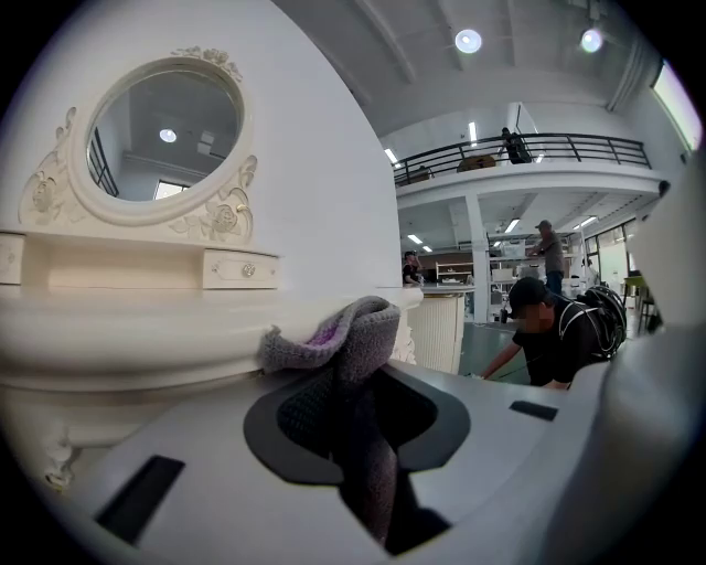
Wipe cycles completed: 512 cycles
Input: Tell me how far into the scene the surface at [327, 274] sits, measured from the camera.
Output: 70cm
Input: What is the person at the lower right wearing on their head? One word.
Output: Cap
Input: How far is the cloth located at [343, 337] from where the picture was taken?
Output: 9cm
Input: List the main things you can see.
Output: vanity, cloth, gripper, people, railing, ceiling lights
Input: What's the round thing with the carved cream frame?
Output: It's a mirror on a cream vanity.
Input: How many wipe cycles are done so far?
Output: 512 wipe cycles have been completed.
